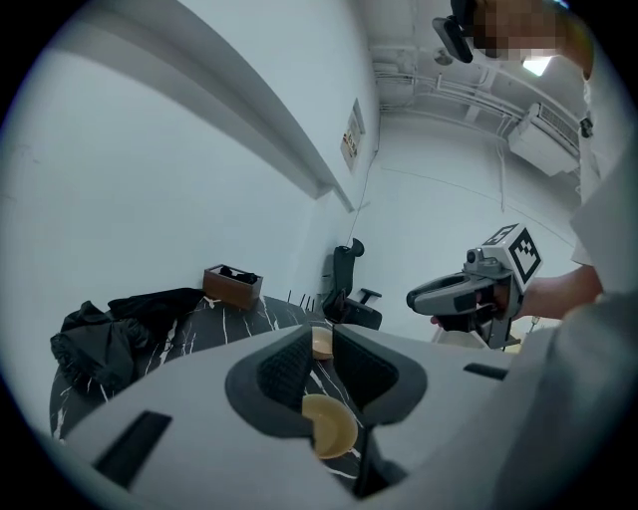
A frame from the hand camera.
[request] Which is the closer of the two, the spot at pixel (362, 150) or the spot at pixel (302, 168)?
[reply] spot at pixel (302, 168)
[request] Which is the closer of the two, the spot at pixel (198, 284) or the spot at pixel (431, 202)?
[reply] spot at pixel (198, 284)
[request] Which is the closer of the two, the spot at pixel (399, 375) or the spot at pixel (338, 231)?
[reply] spot at pixel (399, 375)
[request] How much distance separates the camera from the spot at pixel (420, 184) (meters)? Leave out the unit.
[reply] 1.53
